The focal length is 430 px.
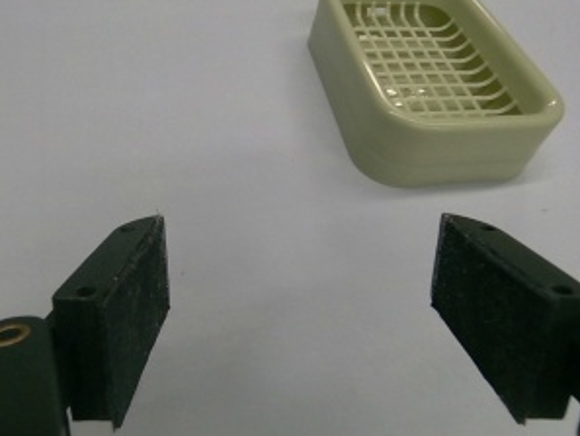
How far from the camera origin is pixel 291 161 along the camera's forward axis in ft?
0.63

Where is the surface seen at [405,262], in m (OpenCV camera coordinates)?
(0.044, 0.017, 0.168)

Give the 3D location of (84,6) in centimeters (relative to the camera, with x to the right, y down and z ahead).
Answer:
(-12.0, -12.4, 23.8)

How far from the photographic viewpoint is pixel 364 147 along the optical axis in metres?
0.19

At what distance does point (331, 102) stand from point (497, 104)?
0.08 meters

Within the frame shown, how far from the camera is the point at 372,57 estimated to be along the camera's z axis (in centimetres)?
21.9

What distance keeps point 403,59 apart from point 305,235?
11.3 cm

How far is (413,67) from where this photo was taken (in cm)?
21.9

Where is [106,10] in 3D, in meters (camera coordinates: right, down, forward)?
(-0.107, -0.121, 0.239)

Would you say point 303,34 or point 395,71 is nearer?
point 395,71

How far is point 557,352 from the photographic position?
2.80 inches

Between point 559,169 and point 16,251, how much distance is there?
239mm

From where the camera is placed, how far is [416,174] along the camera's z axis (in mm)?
187

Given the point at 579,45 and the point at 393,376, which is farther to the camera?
the point at 579,45

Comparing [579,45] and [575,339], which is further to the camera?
[579,45]

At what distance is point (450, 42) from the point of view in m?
0.23

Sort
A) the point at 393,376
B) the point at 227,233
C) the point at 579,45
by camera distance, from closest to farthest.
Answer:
the point at 393,376, the point at 227,233, the point at 579,45

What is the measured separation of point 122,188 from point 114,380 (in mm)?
116

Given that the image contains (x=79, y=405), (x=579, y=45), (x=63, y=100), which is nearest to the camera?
(x=79, y=405)

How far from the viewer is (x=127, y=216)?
0.16m

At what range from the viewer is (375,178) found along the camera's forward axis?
19.0cm

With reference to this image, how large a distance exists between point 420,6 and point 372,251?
0.520 ft

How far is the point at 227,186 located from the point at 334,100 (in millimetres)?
74
